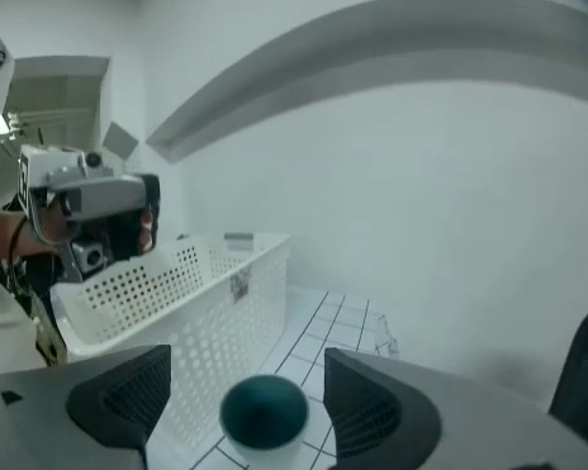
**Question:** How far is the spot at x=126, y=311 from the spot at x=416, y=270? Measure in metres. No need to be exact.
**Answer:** 0.70 m

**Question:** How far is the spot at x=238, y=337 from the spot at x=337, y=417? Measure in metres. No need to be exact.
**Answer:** 0.20 m

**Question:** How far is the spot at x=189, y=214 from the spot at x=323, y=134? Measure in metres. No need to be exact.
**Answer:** 0.87 m

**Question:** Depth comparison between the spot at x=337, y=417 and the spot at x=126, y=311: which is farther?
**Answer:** the spot at x=126, y=311

